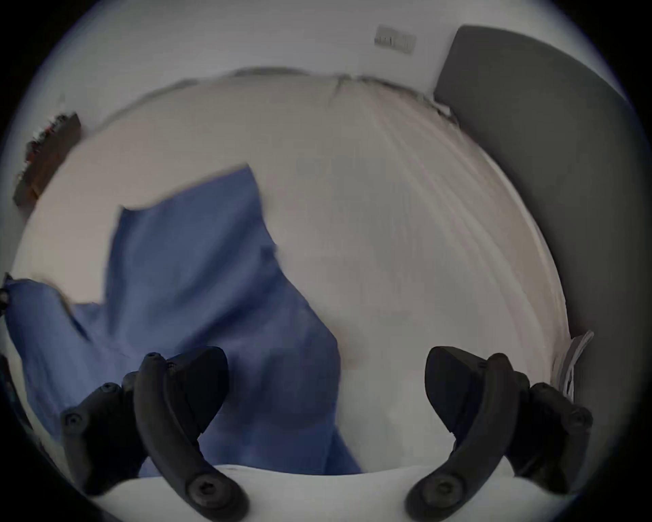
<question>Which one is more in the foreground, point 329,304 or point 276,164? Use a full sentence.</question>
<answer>When point 329,304 and point 276,164 are compared by distance to the camera, the closer is point 329,304.</answer>
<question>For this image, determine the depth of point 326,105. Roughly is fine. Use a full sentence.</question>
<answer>Along the camera's viewing axis, point 326,105 is 278 mm out.</answer>
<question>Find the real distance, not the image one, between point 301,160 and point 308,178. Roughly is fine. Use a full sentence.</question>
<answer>In the real scene, point 301,160 and point 308,178 are separated by 32 mm, point to point.</answer>
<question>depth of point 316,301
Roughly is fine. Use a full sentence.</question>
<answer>In this image, the depth of point 316,301 is roughly 127 mm.</answer>
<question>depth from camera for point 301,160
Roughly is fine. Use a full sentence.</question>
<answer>The scene depth at point 301,160 is 190 mm.</answer>
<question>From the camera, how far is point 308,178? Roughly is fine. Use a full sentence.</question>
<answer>Along the camera's viewing axis, point 308,178 is 178 mm out.</answer>
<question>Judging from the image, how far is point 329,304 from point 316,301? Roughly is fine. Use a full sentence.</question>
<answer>Going straight from point 329,304 to point 316,301 covers 9 mm.</answer>
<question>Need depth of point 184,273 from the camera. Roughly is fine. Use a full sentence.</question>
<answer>The camera sees point 184,273 at a depth of 120 mm.</answer>
